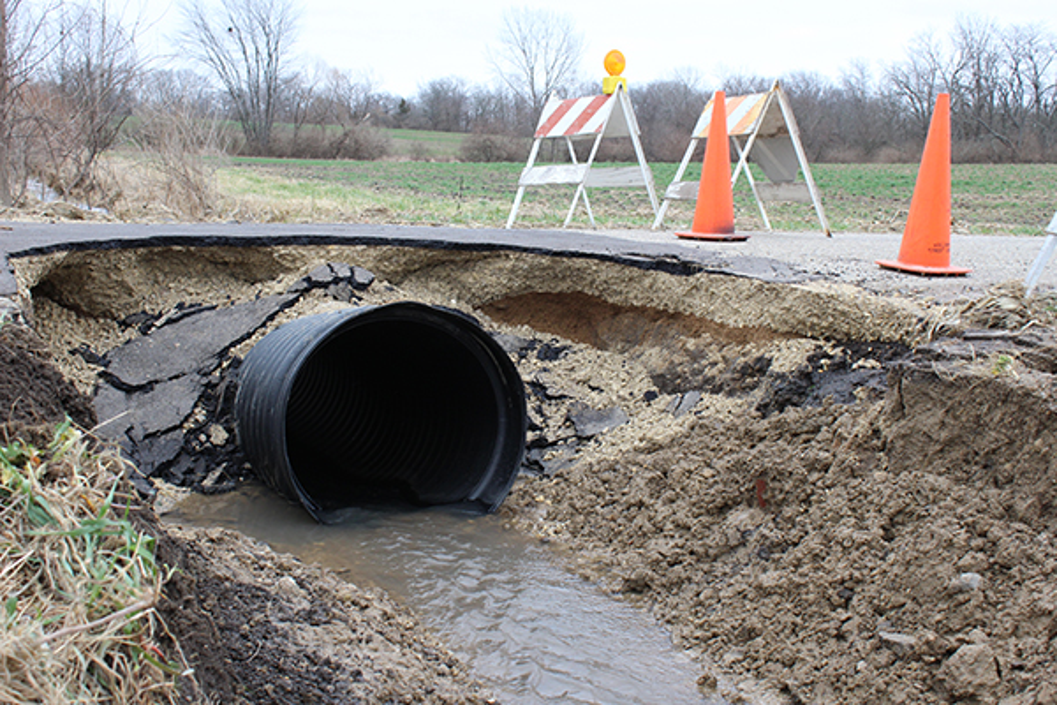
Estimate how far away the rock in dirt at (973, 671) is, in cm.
223.0
